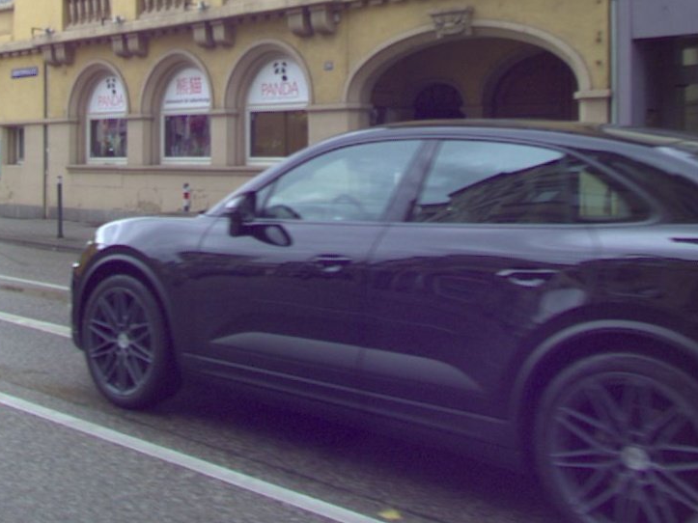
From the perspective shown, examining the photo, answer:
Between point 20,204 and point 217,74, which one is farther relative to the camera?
point 20,204

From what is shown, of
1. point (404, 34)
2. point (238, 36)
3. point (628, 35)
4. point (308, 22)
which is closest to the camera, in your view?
point (628, 35)

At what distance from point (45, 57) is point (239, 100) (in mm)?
5366

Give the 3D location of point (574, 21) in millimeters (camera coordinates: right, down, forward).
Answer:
(2777, -2919, 12348)

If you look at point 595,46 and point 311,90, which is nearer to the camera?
point 595,46

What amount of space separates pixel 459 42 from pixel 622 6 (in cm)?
394

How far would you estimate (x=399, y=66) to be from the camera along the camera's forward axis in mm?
16277

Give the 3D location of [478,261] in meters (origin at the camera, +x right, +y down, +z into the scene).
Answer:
(0.51, -0.01, 4.09)

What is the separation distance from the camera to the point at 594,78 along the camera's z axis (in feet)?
40.3

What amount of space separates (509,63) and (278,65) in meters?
3.66

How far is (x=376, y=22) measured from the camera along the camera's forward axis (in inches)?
556

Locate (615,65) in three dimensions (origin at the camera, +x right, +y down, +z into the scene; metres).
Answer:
(3.19, -2.35, 12.20)

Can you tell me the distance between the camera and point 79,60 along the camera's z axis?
61.0 ft

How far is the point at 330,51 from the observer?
48.3 ft

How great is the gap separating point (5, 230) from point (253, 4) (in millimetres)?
6258

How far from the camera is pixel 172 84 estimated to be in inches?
688

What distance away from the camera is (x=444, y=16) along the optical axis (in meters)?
13.3

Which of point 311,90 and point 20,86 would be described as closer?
point 311,90

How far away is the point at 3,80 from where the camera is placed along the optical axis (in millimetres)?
20369

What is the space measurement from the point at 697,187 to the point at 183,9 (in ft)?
45.3

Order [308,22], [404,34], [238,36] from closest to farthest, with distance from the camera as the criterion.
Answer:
[404,34] → [308,22] → [238,36]

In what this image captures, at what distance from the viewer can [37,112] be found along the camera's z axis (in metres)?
19.7

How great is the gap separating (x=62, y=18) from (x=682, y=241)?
1705cm
